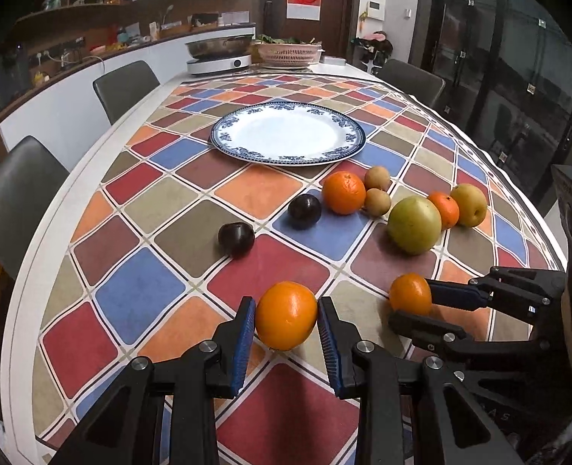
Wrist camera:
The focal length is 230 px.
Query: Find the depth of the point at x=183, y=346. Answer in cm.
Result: 12.9 cm.
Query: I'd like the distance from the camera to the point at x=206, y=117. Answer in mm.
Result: 364 mm.
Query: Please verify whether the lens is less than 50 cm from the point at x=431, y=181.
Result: Yep.
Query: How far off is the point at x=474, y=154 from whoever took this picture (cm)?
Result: 35.9 cm.
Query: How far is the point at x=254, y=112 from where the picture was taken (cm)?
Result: 35.1 cm.
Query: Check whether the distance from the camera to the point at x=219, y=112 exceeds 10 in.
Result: Yep.
